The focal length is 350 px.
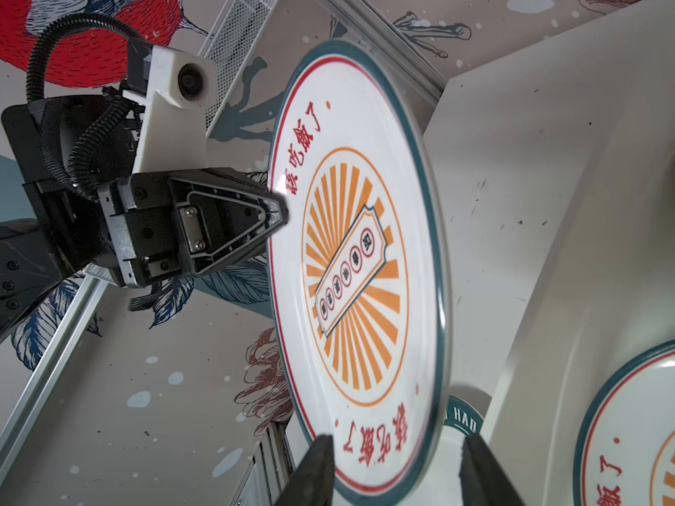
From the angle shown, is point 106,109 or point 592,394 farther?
point 106,109

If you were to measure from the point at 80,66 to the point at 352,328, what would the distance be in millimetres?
613

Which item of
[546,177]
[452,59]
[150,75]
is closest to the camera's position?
[150,75]

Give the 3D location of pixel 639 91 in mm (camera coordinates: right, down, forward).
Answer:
(202, -101, 200)

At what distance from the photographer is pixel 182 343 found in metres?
0.67

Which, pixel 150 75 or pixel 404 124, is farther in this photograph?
pixel 150 75

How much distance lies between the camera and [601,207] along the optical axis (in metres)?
0.20

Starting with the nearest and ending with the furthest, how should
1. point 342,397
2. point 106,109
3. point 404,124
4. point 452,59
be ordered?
point 404,124, point 342,397, point 106,109, point 452,59

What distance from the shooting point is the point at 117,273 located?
313 millimetres

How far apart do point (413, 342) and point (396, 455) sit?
0.04 meters

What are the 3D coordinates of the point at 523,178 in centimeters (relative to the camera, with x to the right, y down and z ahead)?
(22.1, -8.2, 37.8)

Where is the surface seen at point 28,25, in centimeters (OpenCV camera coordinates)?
(-40.2, -28.3, 54.1)

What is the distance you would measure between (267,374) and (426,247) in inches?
27.35

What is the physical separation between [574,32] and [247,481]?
0.89 meters

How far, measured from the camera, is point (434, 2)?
527mm

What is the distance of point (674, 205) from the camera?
8.47 inches

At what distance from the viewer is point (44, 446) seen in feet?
2.09

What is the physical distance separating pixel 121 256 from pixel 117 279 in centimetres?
7.7

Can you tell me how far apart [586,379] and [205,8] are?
0.69 metres

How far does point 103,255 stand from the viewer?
12.14 inches

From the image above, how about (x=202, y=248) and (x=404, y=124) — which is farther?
(x=202, y=248)

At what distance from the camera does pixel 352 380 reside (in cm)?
15.4

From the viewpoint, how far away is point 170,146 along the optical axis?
10.23 inches
